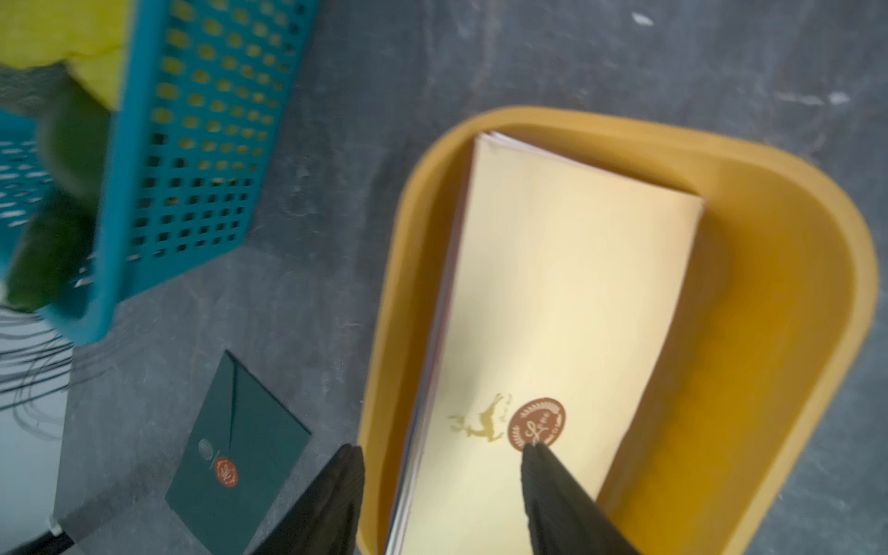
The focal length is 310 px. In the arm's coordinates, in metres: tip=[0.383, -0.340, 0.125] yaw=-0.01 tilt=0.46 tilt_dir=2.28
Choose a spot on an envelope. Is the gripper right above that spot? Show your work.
Envelope: pixel (248, 440)
Where the gripper would land: (461, 411)
Error right in the image ~ -0.227 m
Error up in the image ~ -0.114 m
Image right, in the arm's axes = (cos(yaw), sin(yaw)) = (cos(-0.01), sin(-0.01)) = (1.000, -0.010)
Image up, in the arm's axes = (-sin(yaw), cos(yaw)) = (0.010, 1.000)
Move = error right * image right + error up * image up = -0.227 * (1.000, -0.010) + (-0.114) * (0.010, 1.000) = (-0.228, -0.112) m
Goal = tip + move = (0.383, -0.340) + (-0.228, -0.112) = (0.155, -0.452) m
Length of the move = sqrt((-0.228)**2 + (-0.112)**2) = 0.254 m
Lined up (within 0.02 m)? 0.254 >= 0.02, so no
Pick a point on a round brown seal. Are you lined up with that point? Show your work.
Round brown seal: pixel (538, 421)
Where the gripper would land: (461, 411)
Error right in the image ~ 0.028 m
Error up in the image ~ -0.012 m
Image right, in the arm's axes = (cos(yaw), sin(yaw)) = (cos(-0.01), sin(-0.01)) = (1.000, -0.010)
Image up, in the arm's axes = (-sin(yaw), cos(yaw)) = (0.010, 1.000)
Move = error right * image right + error up * image up = 0.028 * (1.000, -0.010) + (-0.012) * (0.010, 1.000) = (0.028, -0.012) m
Goal = tip + move = (0.383, -0.340) + (0.028, -0.012) = (0.411, -0.352) m
Length of the move = sqrt(0.028**2 + (-0.012)**2) = 0.030 m
Lined up (within 0.02 m)? 0.030 >= 0.02, so no
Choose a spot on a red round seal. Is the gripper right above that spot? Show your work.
Red round seal: pixel (226, 471)
Where the gripper would land: (461, 411)
Error right in the image ~ -0.261 m
Error up in the image ~ -0.154 m
Image right, in the arm's axes = (cos(yaw), sin(yaw)) = (cos(-0.01), sin(-0.01)) = (1.000, -0.010)
Image up, in the arm's axes = (-sin(yaw), cos(yaw)) = (0.010, 1.000)
Move = error right * image right + error up * image up = -0.261 * (1.000, -0.010) + (-0.154) * (0.010, 1.000) = (-0.263, -0.151) m
Goal = tip + move = (0.383, -0.340) + (-0.263, -0.151) = (0.120, -0.491) m
Length of the move = sqrt((-0.263)**2 + (-0.151)**2) = 0.303 m
Lined up (within 0.02 m)? 0.303 >= 0.02, so no
